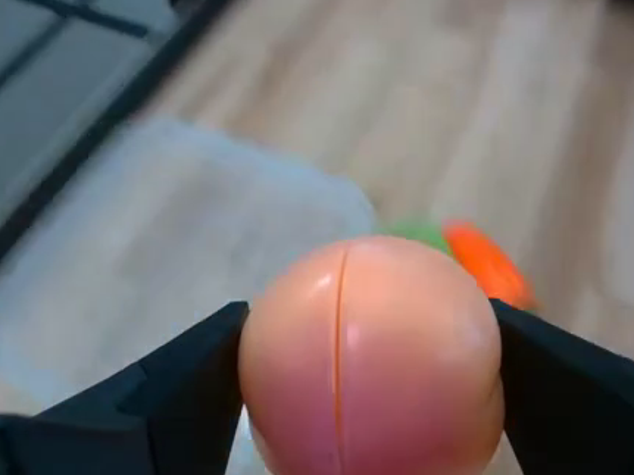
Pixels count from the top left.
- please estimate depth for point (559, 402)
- About 7.4cm
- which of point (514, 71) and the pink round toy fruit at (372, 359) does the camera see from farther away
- Point (514, 71)
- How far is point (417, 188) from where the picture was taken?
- About 34.5cm
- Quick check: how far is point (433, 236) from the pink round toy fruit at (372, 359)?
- About 24.3cm
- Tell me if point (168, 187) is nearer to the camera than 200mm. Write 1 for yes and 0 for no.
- 0
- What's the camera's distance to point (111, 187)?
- About 37.0cm
